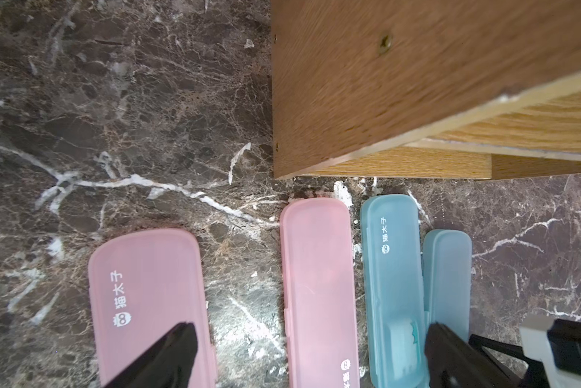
Robot, is the pink case located at [146, 264] under 30 cm from your finger tips?
yes
